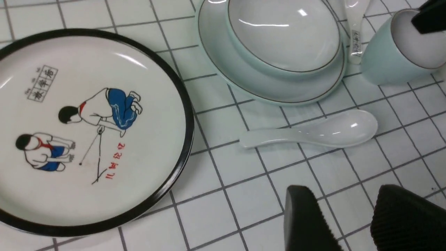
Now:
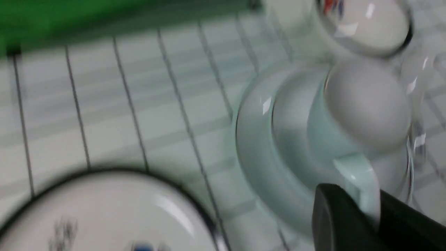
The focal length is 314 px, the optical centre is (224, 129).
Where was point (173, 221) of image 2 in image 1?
[142, 75]
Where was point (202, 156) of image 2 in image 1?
[168, 32]
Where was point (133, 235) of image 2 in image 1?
[107, 84]
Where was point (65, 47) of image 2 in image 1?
out of view
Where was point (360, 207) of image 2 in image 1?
on the gripper
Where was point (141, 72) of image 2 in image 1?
out of view
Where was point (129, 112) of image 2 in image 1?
out of view
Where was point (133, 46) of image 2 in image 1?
out of view
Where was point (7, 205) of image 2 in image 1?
out of view
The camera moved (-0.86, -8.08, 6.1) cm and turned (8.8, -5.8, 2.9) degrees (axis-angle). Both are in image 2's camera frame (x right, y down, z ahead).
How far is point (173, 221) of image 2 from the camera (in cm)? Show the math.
Match in image 1: (142, 75)
Lens distortion: small
Corrected for the turn = (142, 75) rotated by (-8.8, 5.8, -2.9) degrees = (175, 128)
Shift in y = 128 − 221 = -93 px
Pixels from centre = 128 − 129 = -1 px
Depth = (focal length × move down − pixels from centre × move ahead) ÷ shift = (314 × (-8.08) − (-1) × 6.1) ÷ (-93) = (-2537.12 − (-6.1)) ÷ (-93) = -2531.02 ÷ (-93) = 27.2 cm
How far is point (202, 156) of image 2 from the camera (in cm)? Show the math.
Match in image 1: (168, 32)
Lens distortion: small
Corrected for the turn = (168, 32) rotated by (-8.8, 5.8, -2.9) degrees = (198, 86)
Shift in y = 86 − 156 = -70 px
Pixels from centre = 86 − 129 = -43 px
Depth = (focal length × move down − pixels from centre × move ahead) ÷ shift = (314 × (-8.08) − (-43) × 6.1) ÷ (-70) = (-2537.12 − (-262.3)) ÷ (-70) = -2274.82 ÷ (-70) = 32.5 cm
